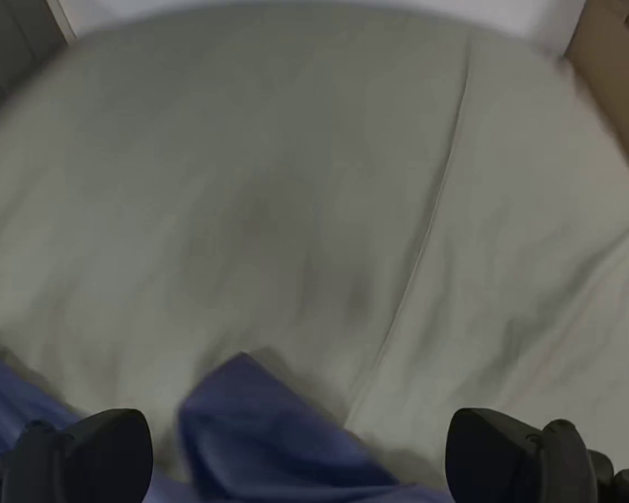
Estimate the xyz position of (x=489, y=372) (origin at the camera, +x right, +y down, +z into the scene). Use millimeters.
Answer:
(133, 88, 203)

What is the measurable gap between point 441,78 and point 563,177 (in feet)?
0.709

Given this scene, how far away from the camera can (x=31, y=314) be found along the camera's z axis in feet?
0.706

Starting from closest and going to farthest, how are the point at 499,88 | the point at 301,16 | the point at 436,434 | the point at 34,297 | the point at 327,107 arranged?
the point at 436,434
the point at 34,297
the point at 327,107
the point at 499,88
the point at 301,16

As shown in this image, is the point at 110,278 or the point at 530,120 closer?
the point at 110,278

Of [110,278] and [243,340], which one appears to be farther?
[110,278]

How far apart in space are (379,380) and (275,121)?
0.920 ft

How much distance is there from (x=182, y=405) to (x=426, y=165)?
0.302 m

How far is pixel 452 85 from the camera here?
384 millimetres

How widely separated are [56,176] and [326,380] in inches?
15.51

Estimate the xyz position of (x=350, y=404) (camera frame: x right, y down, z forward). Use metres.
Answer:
(0.025, 0.102, 0.193)

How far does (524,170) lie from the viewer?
30.6cm

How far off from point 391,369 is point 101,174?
354 millimetres

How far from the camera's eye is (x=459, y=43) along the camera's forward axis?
18.41 inches

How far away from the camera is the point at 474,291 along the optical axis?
234mm

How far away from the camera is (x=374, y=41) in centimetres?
44.5

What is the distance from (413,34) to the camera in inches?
18.62

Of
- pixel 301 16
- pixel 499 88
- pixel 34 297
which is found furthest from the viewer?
pixel 301 16

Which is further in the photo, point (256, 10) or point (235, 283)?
point (256, 10)

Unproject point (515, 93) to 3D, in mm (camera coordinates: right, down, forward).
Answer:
(317, -252, 393)

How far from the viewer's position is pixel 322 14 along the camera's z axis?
51.2 cm

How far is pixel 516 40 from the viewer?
1.747 feet

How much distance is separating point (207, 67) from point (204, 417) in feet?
1.493
